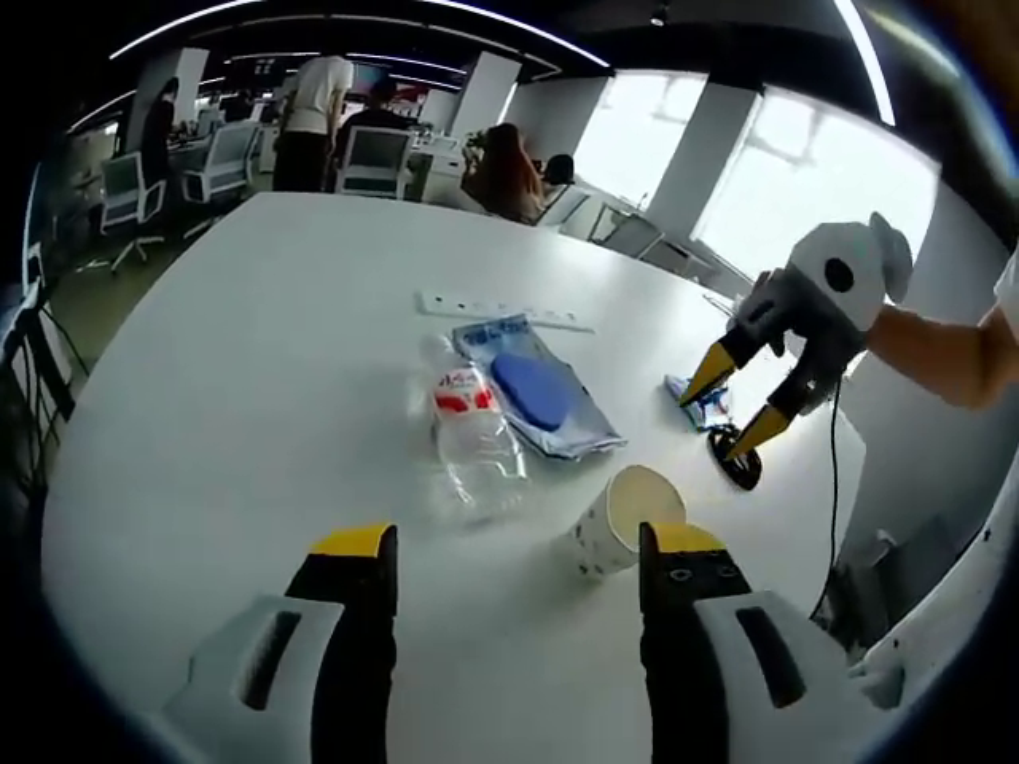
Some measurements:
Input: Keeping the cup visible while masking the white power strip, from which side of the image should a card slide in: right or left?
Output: left
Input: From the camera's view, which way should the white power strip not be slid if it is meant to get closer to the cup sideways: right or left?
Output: left
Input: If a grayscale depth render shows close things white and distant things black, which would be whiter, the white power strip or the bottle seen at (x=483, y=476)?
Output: the bottle
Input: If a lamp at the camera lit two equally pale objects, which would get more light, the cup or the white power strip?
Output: the cup
